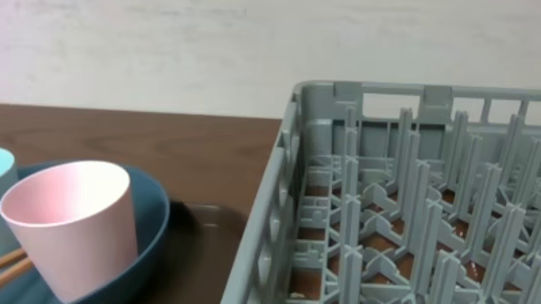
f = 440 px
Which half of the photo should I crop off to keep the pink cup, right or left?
Right.
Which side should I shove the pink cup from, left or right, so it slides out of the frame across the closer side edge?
Right.
